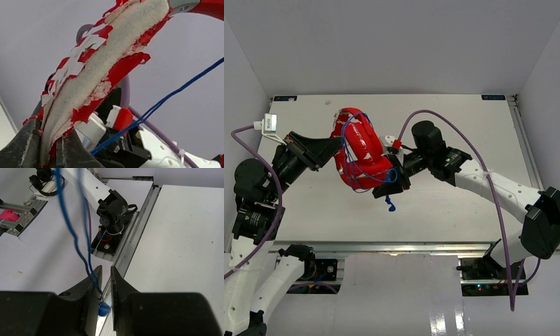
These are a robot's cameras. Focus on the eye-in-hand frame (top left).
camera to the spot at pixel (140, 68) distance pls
Around 84.7 centimetres

